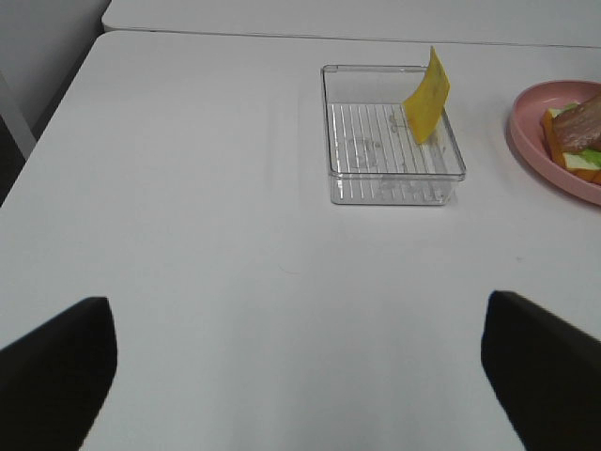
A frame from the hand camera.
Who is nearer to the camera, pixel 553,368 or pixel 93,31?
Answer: pixel 553,368
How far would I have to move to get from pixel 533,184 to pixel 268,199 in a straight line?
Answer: 290 millimeters
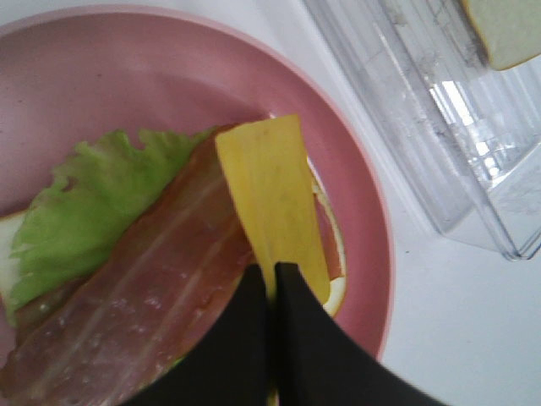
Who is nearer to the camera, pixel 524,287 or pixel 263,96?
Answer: pixel 263,96
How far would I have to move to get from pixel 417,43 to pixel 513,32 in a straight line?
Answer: 55 millimeters
